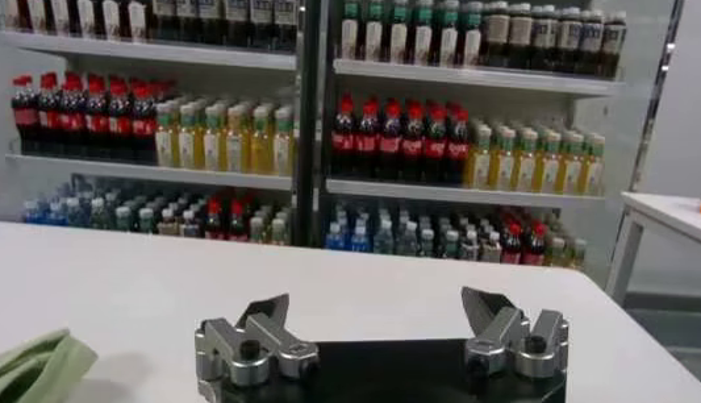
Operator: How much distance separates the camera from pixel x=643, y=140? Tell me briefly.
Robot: Around 120 cm.
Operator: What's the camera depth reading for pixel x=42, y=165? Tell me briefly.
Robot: I'd estimate 138 cm.
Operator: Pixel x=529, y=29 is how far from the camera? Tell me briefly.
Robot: Somewhere near 127 cm.
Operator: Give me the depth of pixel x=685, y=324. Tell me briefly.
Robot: That's 201 cm.
